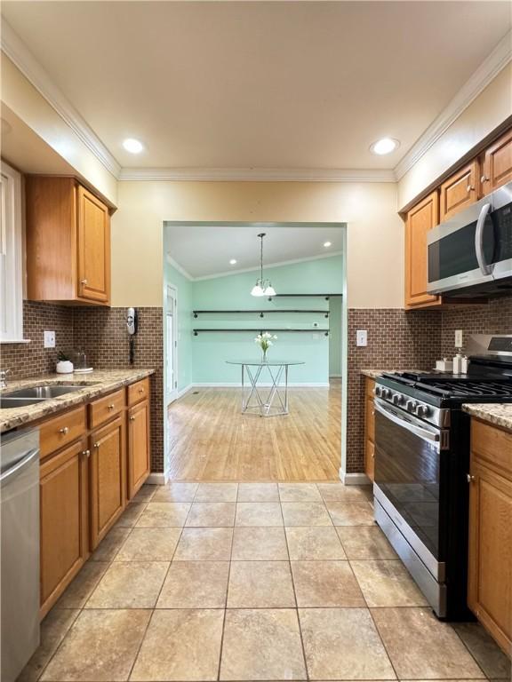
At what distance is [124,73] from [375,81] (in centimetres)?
125

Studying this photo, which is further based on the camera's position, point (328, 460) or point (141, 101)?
point (328, 460)

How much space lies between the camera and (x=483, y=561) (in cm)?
123

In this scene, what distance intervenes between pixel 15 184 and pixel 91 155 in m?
0.49

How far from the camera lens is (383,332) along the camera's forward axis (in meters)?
2.61

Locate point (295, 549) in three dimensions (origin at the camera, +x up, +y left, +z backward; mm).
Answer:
(-1138, -216, -1789)

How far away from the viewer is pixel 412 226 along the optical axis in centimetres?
246

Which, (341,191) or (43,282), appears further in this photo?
(341,191)

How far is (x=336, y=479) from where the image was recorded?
2.66m

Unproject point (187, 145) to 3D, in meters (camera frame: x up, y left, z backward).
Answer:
(1.31, 0.46, -2.19)

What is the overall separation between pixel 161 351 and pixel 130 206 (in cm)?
117

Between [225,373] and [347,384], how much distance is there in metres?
5.22

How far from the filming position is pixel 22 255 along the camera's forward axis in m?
2.07

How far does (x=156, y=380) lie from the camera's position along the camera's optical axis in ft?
8.55

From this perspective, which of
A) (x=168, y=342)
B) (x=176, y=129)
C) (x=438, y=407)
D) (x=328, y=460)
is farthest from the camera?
(x=168, y=342)

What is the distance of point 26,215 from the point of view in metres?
2.08

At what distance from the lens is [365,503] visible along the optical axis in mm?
2289

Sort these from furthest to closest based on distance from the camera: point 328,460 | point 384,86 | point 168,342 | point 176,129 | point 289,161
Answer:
point 168,342
point 328,460
point 289,161
point 176,129
point 384,86

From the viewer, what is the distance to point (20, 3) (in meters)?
1.27

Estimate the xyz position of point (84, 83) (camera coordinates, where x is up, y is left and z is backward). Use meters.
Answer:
(1.31, 0.87, -1.66)

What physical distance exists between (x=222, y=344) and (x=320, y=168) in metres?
5.43

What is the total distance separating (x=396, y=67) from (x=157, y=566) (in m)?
2.72

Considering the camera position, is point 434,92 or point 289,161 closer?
point 434,92
